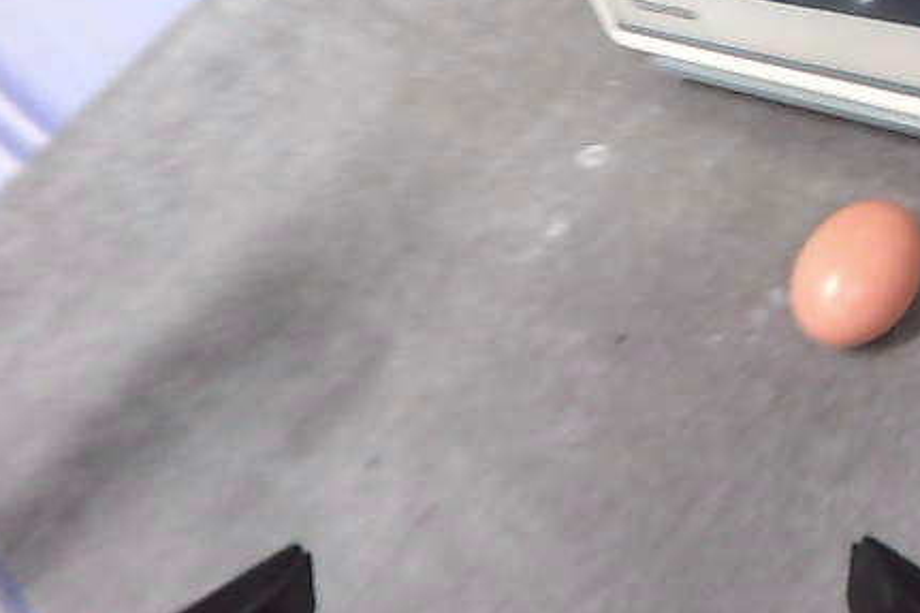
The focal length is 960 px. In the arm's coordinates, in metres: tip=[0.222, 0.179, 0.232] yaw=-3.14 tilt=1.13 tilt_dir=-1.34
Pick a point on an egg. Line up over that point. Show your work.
Egg: pixel (861, 274)
Spot straight below the gripper: below the image
Offset right in the image ≈ 0.033 m
Offset up in the image ≈ 0.181 m
Image right, in the arm's axes = (cos(yaw), sin(yaw)) = (cos(-3.14), sin(-3.14)) = (-1.000, -0.002)
Image up, in the arm's axes = (-sin(yaw), cos(yaw)) = (0.002, -1.000)
Move = offset right × image right + offset up × image up = 0.033 × (-1.000, -0.002) + 0.181 × (0.002, -1.000) = (-0.033, -0.181) m
Target = tip + move = (0.222, 0.179) + (-0.033, -0.181) = (0.189, -0.002) m
Distance to move = √((-0.033)² + (-0.181)²) = 0.184 m
Lined up to begin with (within 0.02 m)? 0.184 ≥ 0.02, so no
